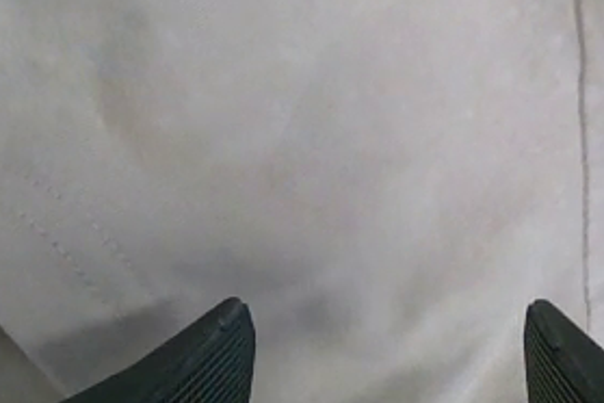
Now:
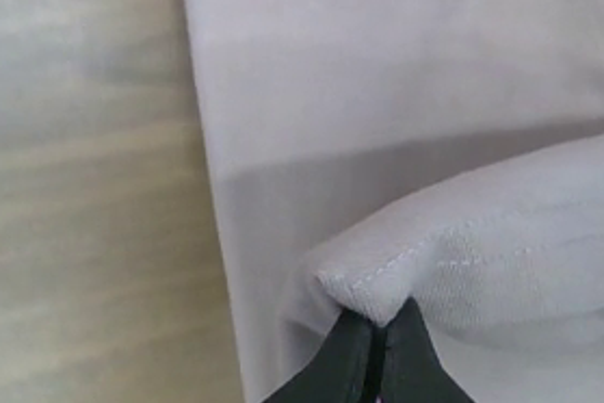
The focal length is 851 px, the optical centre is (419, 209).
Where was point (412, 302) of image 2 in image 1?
moved
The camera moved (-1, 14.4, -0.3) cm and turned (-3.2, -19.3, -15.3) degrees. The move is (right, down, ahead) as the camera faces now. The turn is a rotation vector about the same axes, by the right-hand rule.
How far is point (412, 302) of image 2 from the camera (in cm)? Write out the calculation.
Same point in image 1: it moved, so can't triangulate
Depth ≈ 14.3 cm
